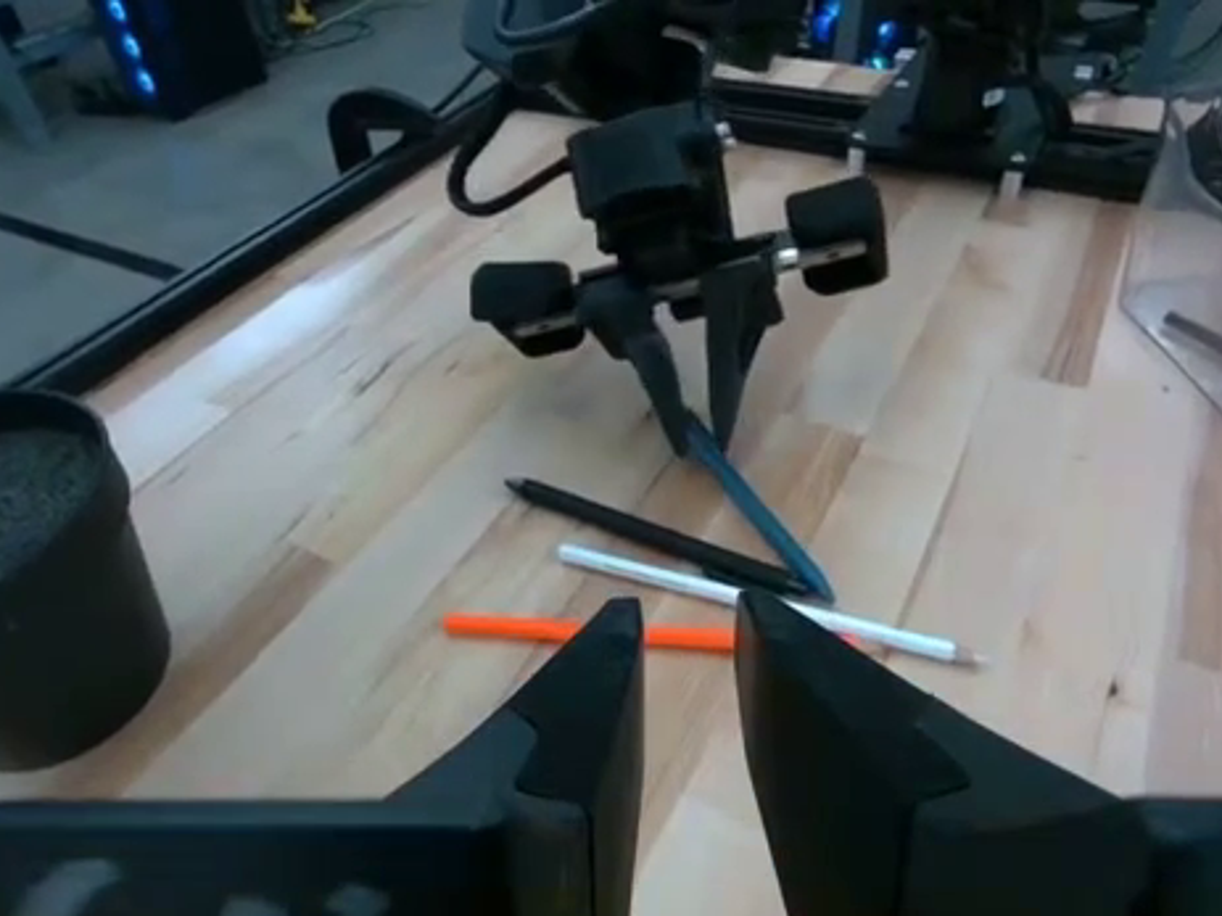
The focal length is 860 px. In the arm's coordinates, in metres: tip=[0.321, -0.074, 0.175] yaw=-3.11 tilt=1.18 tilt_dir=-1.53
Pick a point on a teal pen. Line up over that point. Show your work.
Teal pen: pixel (706, 450)
Where the gripper would land: below the image
Offset right in the image ≈ 0.032 m
Offset up in the image ≈ 0.240 m
Image right, in the arm's axes = (cos(yaw), sin(yaw)) = (cos(-3.11), sin(-3.11)) = (-1.000, -0.032)
Image up, in the arm's axes = (-sin(yaw), cos(yaw)) = (0.032, -1.000)
Move = offset right * image right + offset up * image up = 0.032 * (-1.000, -0.032) + 0.240 * (0.032, -1.000) = (-0.024, -0.241) m
New position = tip + move = (0.321, -0.074) + (-0.024, -0.241) = (0.297, -0.315) m
Length of the move = sqrt((-0.024)^2 + (-0.241)^2) = 0.242 m
Already lined up (within 0.02 m)? 0.242 >= 0.02, so no
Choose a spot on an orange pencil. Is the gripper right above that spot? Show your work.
Orange pencil: pixel (465, 624)
Where the gripper would land: below the image
Offset right in the image ≈ -0.071 m
Offset up in the image ≈ 0.146 m
Image right, in the arm's axes = (cos(yaw), sin(yaw)) = (cos(-3.11), sin(-3.11)) = (-1.000, -0.032)
Image up, in the arm's axes = (-sin(yaw), cos(yaw)) = (0.032, -1.000)
Move = offset right * image right + offset up * image up = -0.071 * (-1.000, -0.032) + 0.146 * (0.032, -1.000) = (0.076, -0.144) m
New position = tip + move = (0.321, -0.074) + (0.076, -0.144) = (0.397, -0.218) m
Length of the move = sqrt(0.076^2 + (-0.144)^2) = 0.163 m
Lined up (within 0.02 m)? 0.163 >= 0.02, so no
